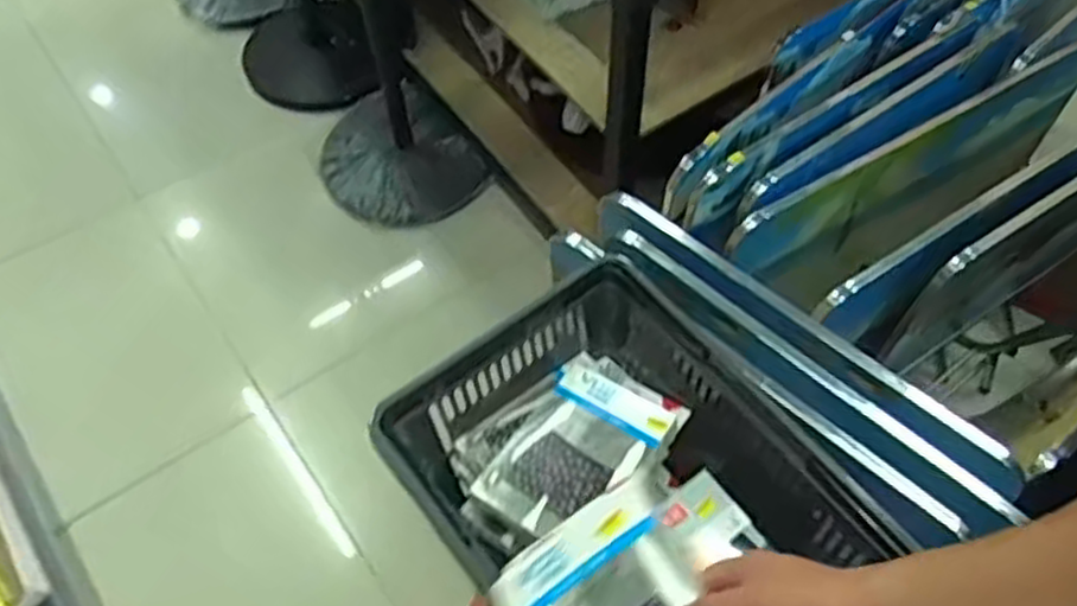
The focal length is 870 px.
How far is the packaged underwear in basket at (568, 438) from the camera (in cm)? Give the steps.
Edge pixels: (468, 518), (649, 389)
Actual span ≈ 23.4 cm
Span in the image = sqrt((649 - 468)^2 + (518 - 389)^2) = 222 px
Depth = focal length * actual span / span in the image = 870 * 23.4 / 222 = 91.7 cm
